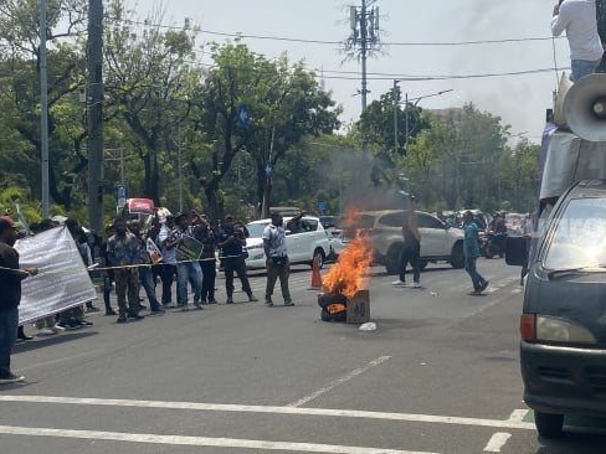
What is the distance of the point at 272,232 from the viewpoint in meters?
18.2

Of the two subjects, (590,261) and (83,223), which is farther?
(83,223)

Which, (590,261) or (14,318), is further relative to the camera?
(14,318)

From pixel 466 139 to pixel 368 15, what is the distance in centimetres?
1419

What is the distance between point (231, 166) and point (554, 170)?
198 feet

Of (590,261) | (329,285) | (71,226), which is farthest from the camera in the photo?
(71,226)

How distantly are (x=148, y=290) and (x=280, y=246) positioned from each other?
257cm

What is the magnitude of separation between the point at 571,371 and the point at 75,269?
9.77 meters

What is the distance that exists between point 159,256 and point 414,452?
41.5 ft

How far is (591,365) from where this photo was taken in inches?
250

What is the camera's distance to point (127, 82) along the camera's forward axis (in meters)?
38.3

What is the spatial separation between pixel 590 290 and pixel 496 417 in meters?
2.01

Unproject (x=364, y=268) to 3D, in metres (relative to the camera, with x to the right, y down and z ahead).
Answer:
(0.96, 0.65, 15.25)

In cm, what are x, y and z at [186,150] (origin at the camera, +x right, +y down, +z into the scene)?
(-557, -367, 4708)

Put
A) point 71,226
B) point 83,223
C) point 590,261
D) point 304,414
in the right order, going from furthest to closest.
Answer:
point 83,223
point 71,226
point 304,414
point 590,261

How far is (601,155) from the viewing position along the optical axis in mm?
8982

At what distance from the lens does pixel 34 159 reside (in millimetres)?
40854

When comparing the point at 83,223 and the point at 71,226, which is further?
the point at 83,223

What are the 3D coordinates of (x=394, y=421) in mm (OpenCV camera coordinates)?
(738, 1572, 7935)

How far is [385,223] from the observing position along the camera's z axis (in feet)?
67.9

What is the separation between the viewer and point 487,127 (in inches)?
2791

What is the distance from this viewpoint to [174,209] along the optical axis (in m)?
56.8

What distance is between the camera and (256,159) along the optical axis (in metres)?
50.4
